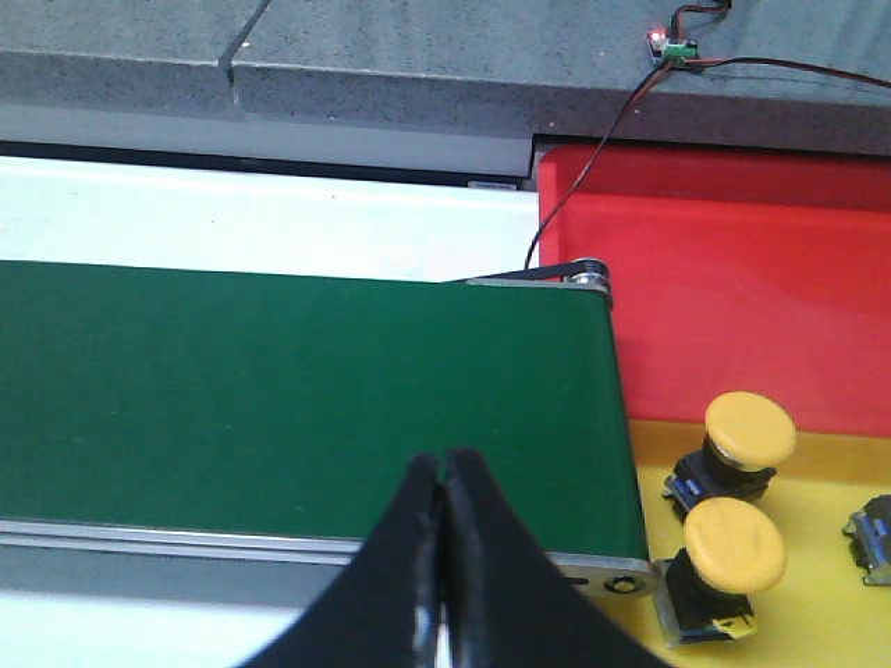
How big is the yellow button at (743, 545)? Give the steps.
Real span ≈ 3.6 cm
Opposite edges: (687, 545), (784, 545)
Span in the image = 784 − 687 = 97 px
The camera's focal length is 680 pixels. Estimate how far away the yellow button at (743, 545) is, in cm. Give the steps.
Distance from the camera = focal length × real span ÷ span in the image = 680 × 3.6 ÷ 97 = 25.2 cm
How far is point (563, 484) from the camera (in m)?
0.288
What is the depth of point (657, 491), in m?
0.360
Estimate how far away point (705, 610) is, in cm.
28.8
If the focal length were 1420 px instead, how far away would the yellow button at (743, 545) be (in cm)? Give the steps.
Distance from the camera = focal length × real span ÷ span in the image = 1420 × 3.6 ÷ 97 = 52.7 cm
